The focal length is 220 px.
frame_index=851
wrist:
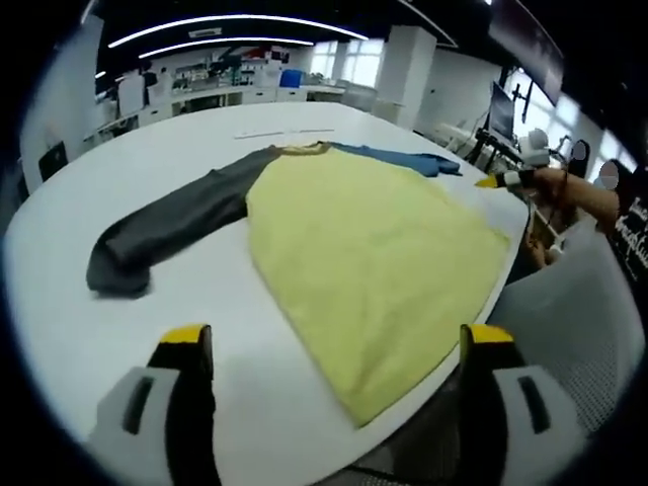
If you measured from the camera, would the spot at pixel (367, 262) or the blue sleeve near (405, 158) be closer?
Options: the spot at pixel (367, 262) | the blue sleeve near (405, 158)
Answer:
the spot at pixel (367, 262)
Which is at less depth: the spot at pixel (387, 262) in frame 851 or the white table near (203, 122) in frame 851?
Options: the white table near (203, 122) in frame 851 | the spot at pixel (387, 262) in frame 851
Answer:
the spot at pixel (387, 262) in frame 851
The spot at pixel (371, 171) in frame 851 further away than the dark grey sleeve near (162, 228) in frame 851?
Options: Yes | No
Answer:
Yes
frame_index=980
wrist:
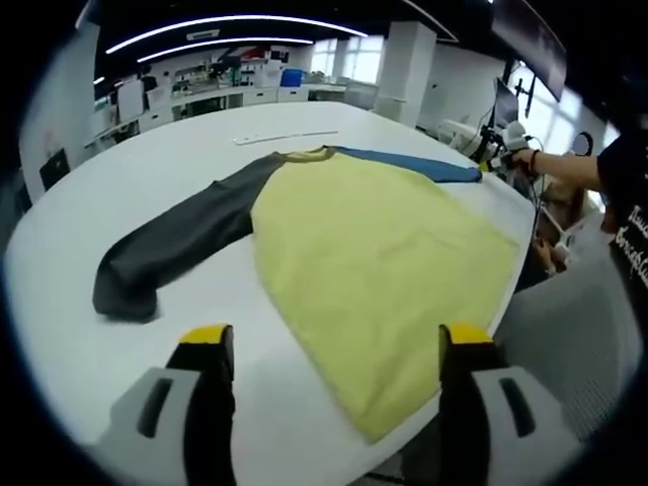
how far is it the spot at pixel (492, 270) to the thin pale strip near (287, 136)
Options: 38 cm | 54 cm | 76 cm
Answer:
54 cm
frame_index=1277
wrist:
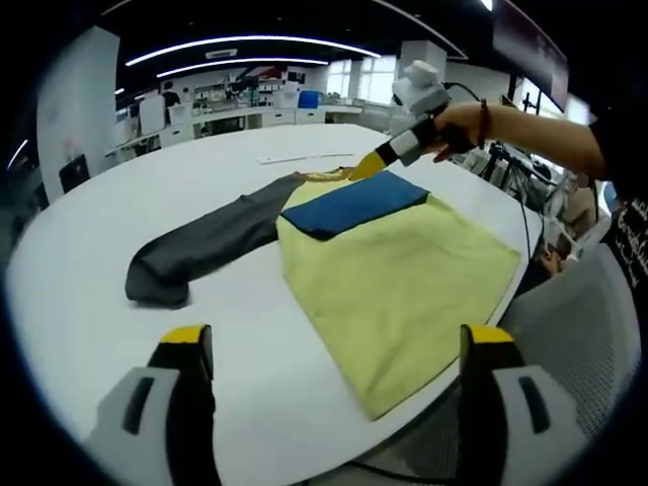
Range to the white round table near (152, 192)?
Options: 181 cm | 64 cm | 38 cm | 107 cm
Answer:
38 cm
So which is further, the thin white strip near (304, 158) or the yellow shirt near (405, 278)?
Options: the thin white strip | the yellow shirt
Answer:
the thin white strip
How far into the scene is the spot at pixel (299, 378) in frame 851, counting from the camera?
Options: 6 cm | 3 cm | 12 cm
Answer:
12 cm
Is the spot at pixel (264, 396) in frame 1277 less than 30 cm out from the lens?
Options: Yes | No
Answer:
Yes
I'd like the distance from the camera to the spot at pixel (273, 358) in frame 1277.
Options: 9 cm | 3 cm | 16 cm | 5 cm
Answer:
16 cm
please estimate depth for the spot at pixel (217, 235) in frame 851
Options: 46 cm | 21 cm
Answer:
21 cm
